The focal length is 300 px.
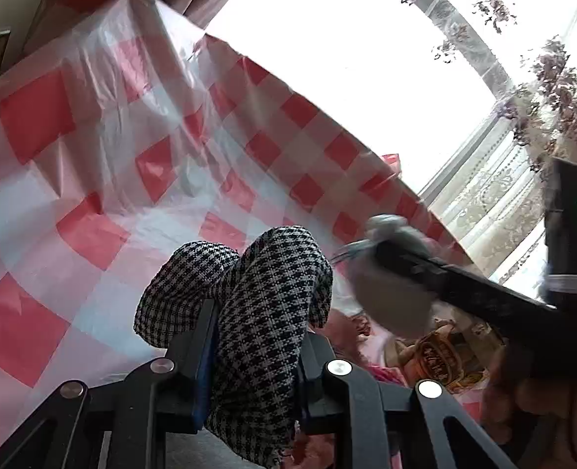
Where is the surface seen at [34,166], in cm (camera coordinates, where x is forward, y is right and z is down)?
(15.4, -17.6, -4.8)

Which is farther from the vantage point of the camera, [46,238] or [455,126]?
[455,126]

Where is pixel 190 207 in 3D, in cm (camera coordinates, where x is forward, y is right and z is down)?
(33.2, -11.1, -3.1)

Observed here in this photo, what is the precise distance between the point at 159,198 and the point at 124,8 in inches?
7.72

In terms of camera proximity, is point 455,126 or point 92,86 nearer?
point 92,86

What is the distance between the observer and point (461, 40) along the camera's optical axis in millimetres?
498

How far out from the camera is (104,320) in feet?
0.561

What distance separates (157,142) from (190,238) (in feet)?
0.345

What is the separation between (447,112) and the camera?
25.08 inches

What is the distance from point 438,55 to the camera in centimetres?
54.2

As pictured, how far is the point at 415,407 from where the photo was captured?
6.6 cm

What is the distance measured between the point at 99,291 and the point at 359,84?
611mm

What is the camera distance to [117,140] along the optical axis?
21.8 cm

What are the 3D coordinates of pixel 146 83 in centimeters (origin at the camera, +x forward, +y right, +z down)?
(23.7, -12.9, -14.2)

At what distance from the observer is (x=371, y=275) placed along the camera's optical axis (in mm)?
204

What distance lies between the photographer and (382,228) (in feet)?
0.661

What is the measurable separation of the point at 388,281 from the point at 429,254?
0.034 meters

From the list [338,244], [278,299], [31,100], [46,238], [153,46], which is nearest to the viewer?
[278,299]

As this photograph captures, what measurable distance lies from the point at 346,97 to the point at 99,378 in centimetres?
63.1

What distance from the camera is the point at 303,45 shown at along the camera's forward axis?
51.9cm

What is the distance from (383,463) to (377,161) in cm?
58.3

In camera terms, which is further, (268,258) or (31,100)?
(31,100)

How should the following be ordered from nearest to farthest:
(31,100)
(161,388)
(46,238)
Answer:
(161,388), (31,100), (46,238)
